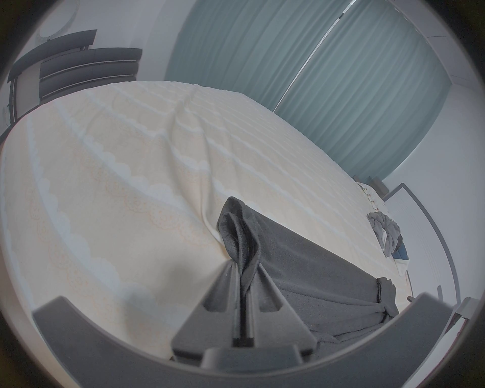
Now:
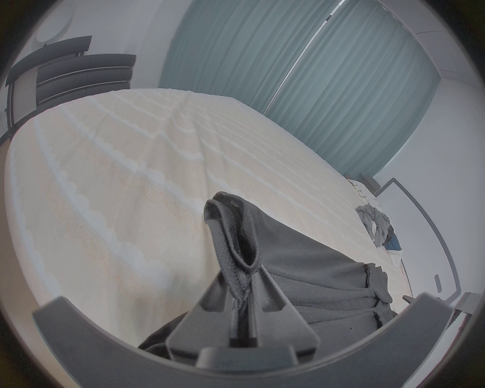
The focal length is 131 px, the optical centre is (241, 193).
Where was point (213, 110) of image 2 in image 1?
[222, 105]
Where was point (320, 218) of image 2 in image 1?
[337, 230]
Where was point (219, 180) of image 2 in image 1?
[229, 191]
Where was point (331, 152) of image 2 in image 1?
[341, 154]
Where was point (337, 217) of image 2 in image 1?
[352, 227]
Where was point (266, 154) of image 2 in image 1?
[280, 156]
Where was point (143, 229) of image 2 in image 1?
[135, 262]
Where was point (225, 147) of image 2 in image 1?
[236, 147]
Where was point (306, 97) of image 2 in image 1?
[318, 96]
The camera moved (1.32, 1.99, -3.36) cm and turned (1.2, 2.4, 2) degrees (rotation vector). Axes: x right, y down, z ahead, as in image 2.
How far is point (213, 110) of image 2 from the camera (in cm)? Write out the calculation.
Same point in image 1: (222, 105)
Lens distortion: too large to triangulate
Estimated depth ≈ 46.1 cm
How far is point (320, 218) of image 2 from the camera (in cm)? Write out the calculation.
Same point in image 1: (337, 230)
Lens distortion: too large to triangulate
Estimated depth ≈ 29.0 cm
